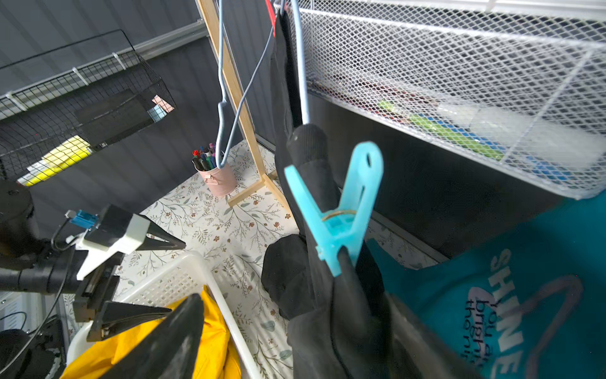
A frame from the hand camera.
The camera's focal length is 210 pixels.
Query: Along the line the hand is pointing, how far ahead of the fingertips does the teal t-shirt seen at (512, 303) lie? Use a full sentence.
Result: The approach depth from the fingertips to the teal t-shirt seen at (512, 303) is about 8.8cm.
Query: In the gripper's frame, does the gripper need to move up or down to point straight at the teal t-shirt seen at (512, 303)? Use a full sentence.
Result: In the gripper frame, the vertical direction toward the teal t-shirt seen at (512, 303) is down.
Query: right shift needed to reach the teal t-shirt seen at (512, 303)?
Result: yes
